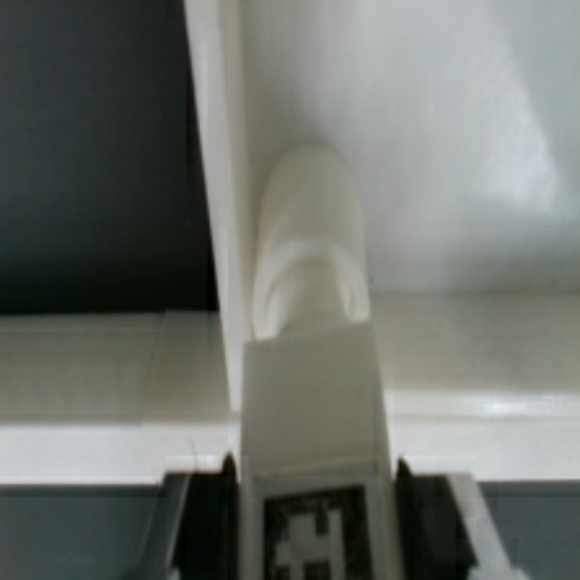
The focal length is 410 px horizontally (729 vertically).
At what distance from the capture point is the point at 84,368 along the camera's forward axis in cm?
14.6

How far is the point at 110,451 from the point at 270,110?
3.38 inches

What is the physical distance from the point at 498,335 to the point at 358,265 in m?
0.067

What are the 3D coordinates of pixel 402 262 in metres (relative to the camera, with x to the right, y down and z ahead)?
(0.037, -0.004, 0.140)

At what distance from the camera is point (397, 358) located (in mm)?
133

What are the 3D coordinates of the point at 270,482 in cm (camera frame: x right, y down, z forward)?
(-0.4, 2.0, 7.2)

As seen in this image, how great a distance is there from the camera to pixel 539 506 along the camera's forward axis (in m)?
0.203

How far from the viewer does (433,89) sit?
4.55 inches

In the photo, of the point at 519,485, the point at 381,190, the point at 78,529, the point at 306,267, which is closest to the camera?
the point at 306,267

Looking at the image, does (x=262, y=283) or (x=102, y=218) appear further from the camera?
(x=102, y=218)

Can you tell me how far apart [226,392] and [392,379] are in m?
0.055

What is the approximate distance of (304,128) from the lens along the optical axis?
12.2 centimetres

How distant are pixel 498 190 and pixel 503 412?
0.040 metres

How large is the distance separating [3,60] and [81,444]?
0.071 meters

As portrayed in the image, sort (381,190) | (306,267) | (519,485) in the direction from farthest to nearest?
(519,485) → (381,190) → (306,267)

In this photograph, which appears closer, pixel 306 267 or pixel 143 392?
pixel 306 267

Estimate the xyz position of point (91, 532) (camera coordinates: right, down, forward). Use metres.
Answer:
(-0.110, 0.076, 0.223)

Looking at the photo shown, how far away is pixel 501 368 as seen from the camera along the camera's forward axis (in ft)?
0.425

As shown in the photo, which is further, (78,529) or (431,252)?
(78,529)

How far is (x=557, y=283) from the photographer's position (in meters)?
0.141

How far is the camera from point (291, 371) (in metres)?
0.078

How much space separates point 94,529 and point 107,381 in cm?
10.5

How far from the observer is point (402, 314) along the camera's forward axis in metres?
0.141
